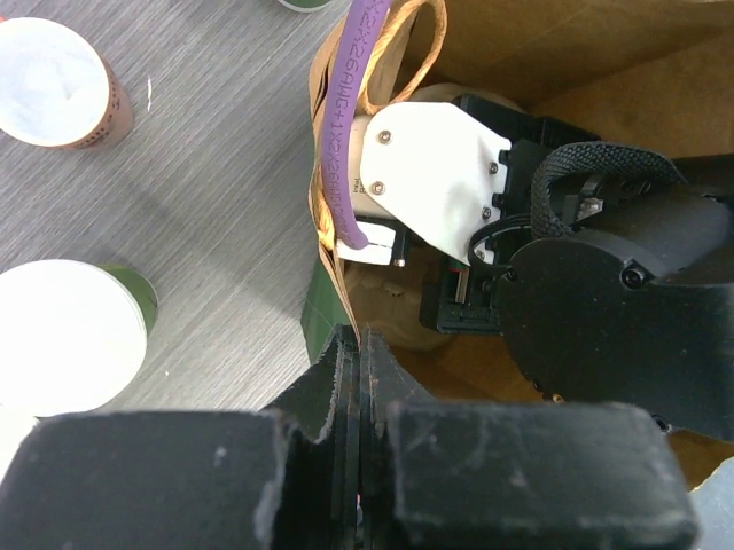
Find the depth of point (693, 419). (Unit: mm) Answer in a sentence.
Seen from the camera, point (693, 419) lies at a depth of 92 mm.
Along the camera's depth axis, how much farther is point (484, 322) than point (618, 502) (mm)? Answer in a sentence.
Subtracting the depth of point (618, 502) from that of point (484, 322) gives 191 mm.
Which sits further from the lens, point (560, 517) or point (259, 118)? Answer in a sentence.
Of point (259, 118) and point (560, 517), the more distant from the viewpoint is point (259, 118).
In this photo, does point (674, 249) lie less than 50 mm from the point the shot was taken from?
No.
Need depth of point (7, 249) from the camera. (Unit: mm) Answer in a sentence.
Looking through the camera, point (7, 249) is about 333 mm away.
